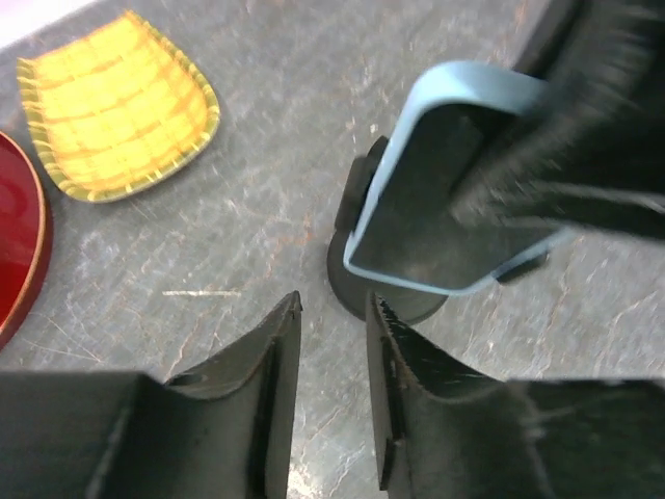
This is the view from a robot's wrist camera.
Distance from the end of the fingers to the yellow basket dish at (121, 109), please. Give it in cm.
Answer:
38.7 cm
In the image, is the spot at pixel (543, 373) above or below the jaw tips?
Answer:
below
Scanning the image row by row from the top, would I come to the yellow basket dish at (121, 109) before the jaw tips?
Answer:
yes
